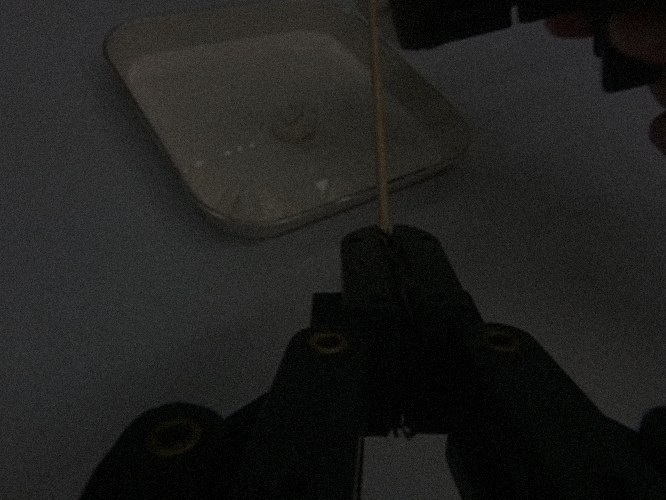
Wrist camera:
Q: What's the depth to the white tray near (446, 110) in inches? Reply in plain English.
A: From the lens, the white tray near (446, 110) is about 10.1 inches away.
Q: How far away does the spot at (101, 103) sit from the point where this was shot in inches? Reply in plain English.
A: The estimated depth of the spot at (101, 103) from the camera is 9.2 inches.
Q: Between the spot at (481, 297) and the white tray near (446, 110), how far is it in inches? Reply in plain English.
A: From the white tray near (446, 110) to the spot at (481, 297) it is 4.3 inches.
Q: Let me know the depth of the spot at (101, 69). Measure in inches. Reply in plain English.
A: From the look of it, the spot at (101, 69) is 9.8 inches from the camera.
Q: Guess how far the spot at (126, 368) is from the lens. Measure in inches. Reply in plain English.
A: From where the picture was taken, the spot at (126, 368) is about 6.4 inches away.
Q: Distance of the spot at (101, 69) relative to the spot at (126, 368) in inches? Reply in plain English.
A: From the spot at (126, 368) to the spot at (101, 69) it is 6.6 inches.
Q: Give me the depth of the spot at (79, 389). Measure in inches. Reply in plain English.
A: The distance between the lens and the spot at (79, 389) is 6.1 inches.
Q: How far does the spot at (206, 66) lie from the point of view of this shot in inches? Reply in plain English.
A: The depth at the spot at (206, 66) is 10.3 inches.
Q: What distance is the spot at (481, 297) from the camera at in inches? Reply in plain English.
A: The range from the camera to the spot at (481, 297) is 8.2 inches.
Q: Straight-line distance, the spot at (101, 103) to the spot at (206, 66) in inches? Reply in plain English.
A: The spot at (101, 103) and the spot at (206, 66) sit about 2.4 inches from each other.
